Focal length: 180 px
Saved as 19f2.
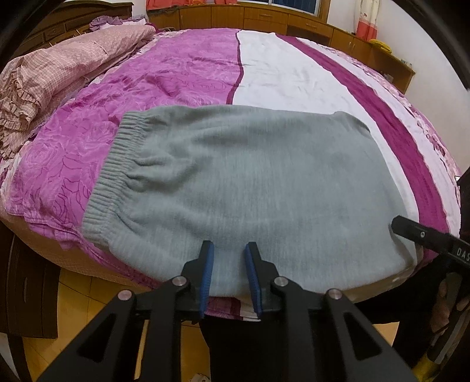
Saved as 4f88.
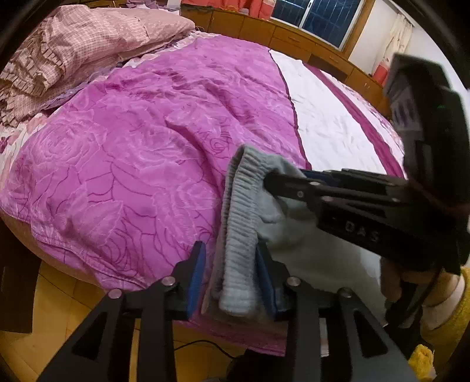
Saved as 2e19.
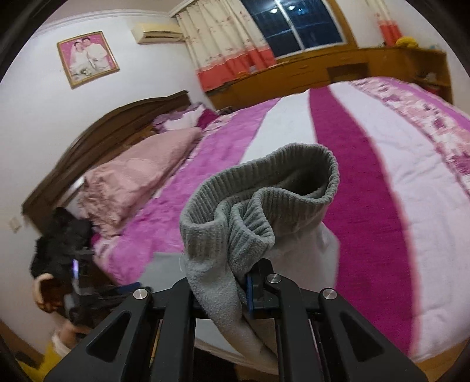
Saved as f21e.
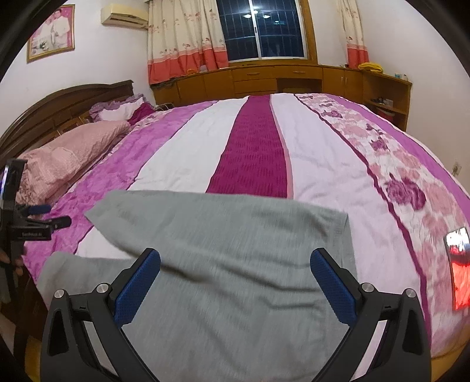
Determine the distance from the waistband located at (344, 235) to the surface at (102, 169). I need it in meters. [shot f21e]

around 0.885 meters

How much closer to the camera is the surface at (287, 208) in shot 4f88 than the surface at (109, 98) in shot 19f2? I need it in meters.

0.100 meters

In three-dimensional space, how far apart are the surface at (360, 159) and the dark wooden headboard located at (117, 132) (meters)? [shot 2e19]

around 1.613 meters

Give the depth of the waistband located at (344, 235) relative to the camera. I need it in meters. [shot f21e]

around 0.232 meters

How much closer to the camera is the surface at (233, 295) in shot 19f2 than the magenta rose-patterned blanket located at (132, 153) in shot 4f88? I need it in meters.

0.050 meters

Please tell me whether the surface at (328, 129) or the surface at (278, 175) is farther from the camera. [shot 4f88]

the surface at (328, 129)

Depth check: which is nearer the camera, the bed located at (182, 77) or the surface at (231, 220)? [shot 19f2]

the surface at (231, 220)

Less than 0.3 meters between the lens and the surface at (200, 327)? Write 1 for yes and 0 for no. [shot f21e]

1

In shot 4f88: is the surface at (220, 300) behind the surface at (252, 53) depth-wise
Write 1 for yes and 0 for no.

0

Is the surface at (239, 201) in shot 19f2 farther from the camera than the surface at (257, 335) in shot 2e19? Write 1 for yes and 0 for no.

1

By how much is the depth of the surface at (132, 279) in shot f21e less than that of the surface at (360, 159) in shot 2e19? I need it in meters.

0.298 meters

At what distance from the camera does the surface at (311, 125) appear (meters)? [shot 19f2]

around 0.173 meters

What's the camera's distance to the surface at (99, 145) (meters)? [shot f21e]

around 0.754 meters

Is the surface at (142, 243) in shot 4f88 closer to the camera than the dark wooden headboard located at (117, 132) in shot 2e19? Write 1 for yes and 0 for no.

1

